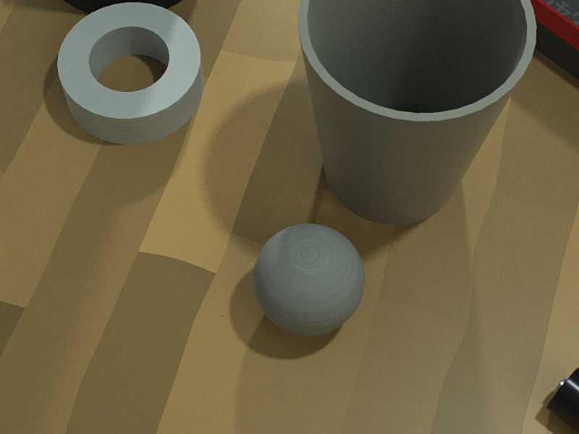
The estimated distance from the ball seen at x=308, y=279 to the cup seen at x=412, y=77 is 103 mm.
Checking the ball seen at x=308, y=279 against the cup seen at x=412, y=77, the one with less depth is the ball.
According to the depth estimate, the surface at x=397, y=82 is 426 mm from the camera.
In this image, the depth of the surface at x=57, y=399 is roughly 386 mm.
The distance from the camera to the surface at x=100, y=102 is 422 mm.
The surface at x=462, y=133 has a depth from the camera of 348 mm.
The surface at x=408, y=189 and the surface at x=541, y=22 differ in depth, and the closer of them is the surface at x=408, y=189.
